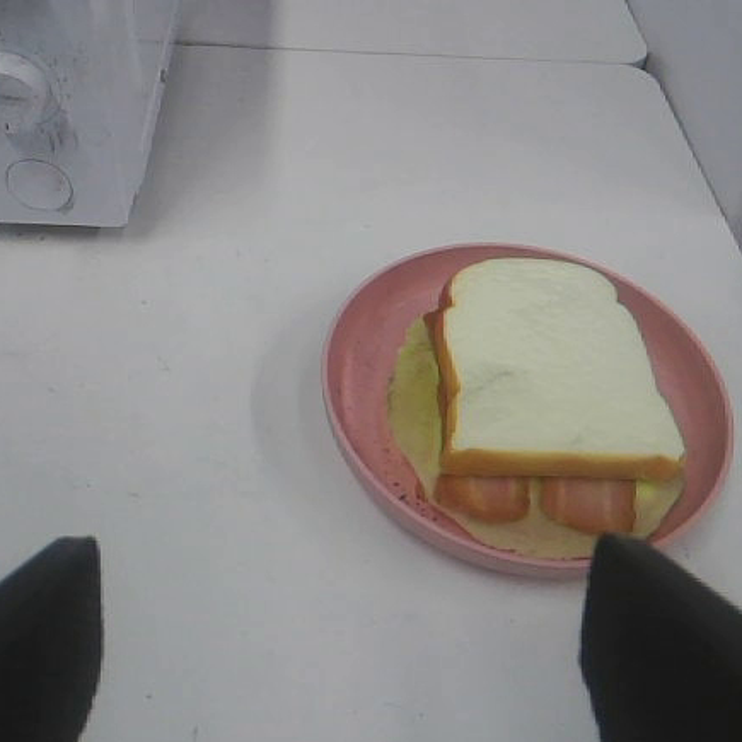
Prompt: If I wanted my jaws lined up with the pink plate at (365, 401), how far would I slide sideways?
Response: right: 0.017 meters

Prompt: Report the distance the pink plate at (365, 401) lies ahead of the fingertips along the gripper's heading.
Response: around 0.307 meters

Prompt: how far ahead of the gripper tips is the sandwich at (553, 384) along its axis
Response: around 0.270 meters

